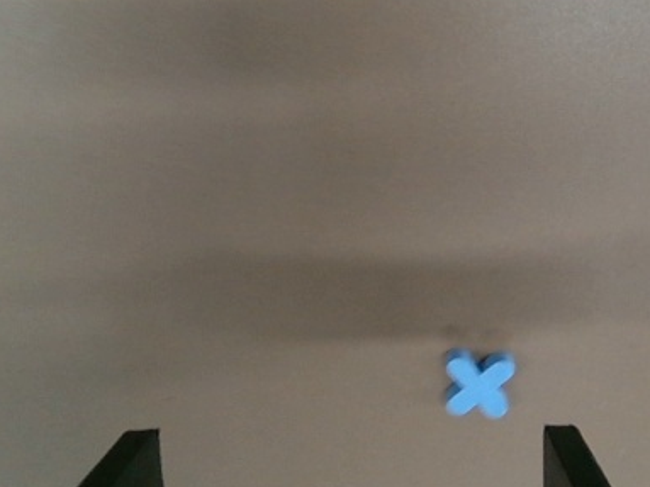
Q1. The blue cross-shaped letter seen at 479,384 — depth? Answer in millimeters.
A1. approx. 241 millimeters

Q2. distance from camera to the surface at 167,218? Answer in millimeters.
A2. approx. 245 millimeters

Q3. What depth does the camera see the surface at 408,299 at? Answer in millimeters.
A3. approx. 241 millimeters

Q4. Estimate the distance between the camera and the surface at 370,195. Answer in millimeters.
A4. approx. 229 millimeters

Q5. depth from camera for the surface at 65,369
Answer in millimeters.
A5. approx. 275 millimeters

Q6. Tell me how far into the scene the surface at 262,156 sits, measured from the camera. Answer in millimeters.
A6. approx. 230 millimeters

